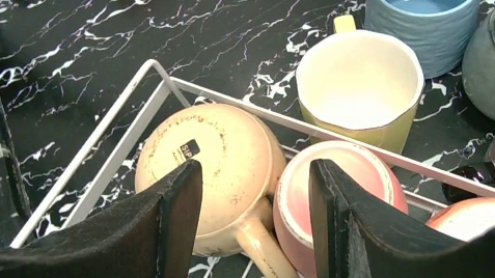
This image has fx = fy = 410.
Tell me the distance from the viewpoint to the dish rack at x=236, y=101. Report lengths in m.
Roughly 0.286 m from the viewpoint.
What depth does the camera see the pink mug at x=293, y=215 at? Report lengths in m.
The depth is 0.201 m.
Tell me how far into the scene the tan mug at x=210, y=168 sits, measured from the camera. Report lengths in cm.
Somewhere near 23.7 cm.
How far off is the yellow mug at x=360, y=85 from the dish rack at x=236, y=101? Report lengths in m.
Close to 0.087 m.
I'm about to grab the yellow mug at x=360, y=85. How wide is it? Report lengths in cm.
Close to 8.4 cm.
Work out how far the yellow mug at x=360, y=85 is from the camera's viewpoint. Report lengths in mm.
About 282 mm.
